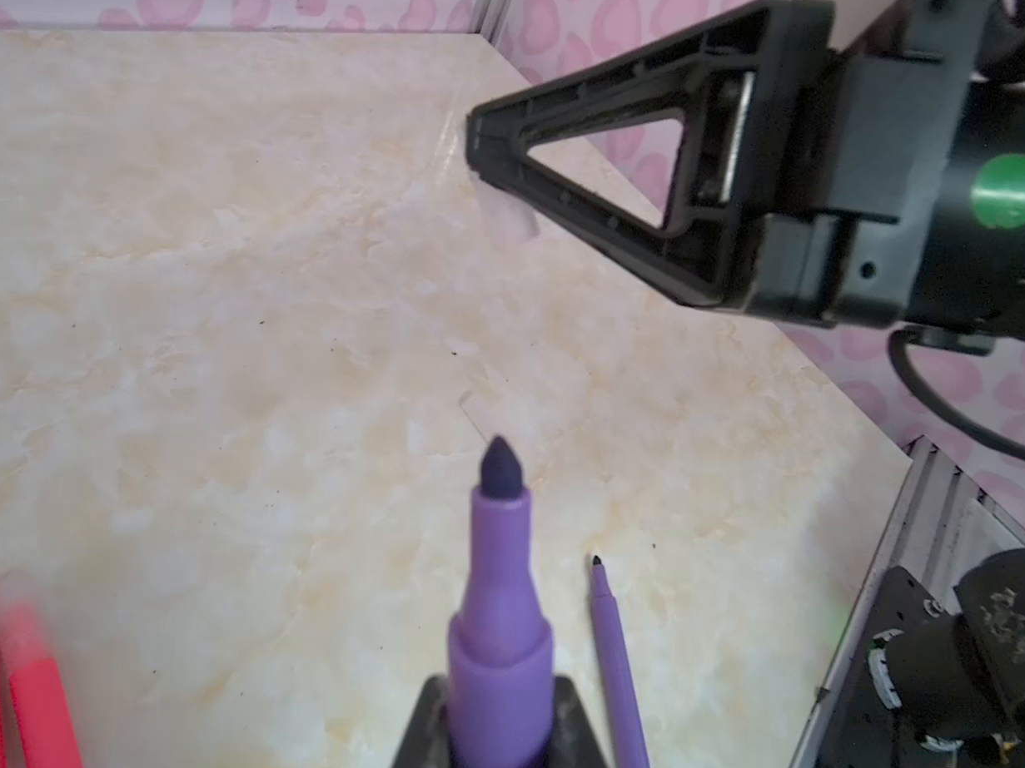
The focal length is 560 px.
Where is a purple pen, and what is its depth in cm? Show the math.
Location: (502, 645)
Endpoints: (449, 663), (552, 663)
Span in the image = 552 - 449 = 103 px
Actual span ≈ 1.3 cm
Distance from the camera = focal length × actual span / span in the image = 560 × 1.3 / 103 = 7.1 cm
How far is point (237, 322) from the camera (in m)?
0.356
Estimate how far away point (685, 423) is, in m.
0.467
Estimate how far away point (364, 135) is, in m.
0.520
